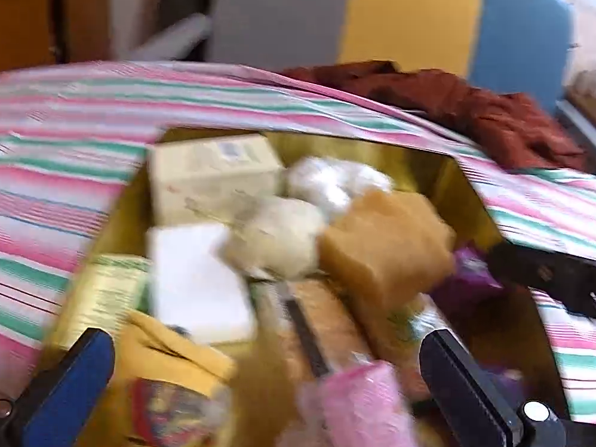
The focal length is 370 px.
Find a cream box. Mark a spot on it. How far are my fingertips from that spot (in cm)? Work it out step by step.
Where the fingertips would meet: at (264, 318), depth ≈ 13.1 cm
Cream box: at (215, 176), depth ≈ 26.2 cm
Ahead = object depth − fingertip depth = 26.2 − 13.1 = 13.1 cm
Right of the fingertips ≈ -3.6 cm
Down from the fingertips ≈ -6.9 cm
Distance = √(ahead² + right² + down²) = √(13.1² + (-3.6)² + (-6.9)²) = 15.2 cm
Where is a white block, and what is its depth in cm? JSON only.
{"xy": [197, 277], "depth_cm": 22.6}
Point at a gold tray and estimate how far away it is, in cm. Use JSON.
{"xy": [442, 184], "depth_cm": 32.2}
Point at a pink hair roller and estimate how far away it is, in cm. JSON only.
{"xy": [364, 432], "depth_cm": 12.5}
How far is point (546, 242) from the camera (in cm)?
31.7
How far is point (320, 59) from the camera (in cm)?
94.6
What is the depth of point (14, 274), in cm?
23.5
